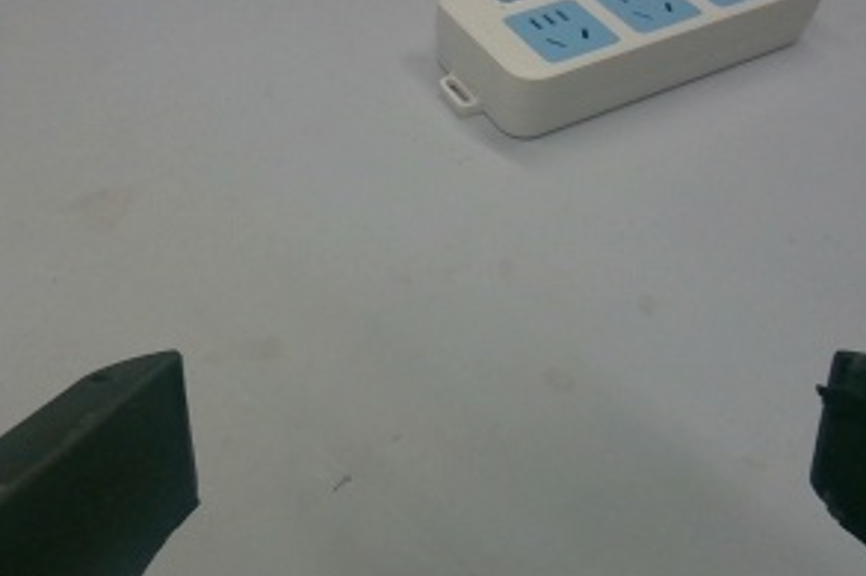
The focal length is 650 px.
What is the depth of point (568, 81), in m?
0.236
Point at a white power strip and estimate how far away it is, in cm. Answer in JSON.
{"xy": [557, 45], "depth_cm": 23.9}
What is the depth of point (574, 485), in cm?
17.5
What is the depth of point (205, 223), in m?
0.224
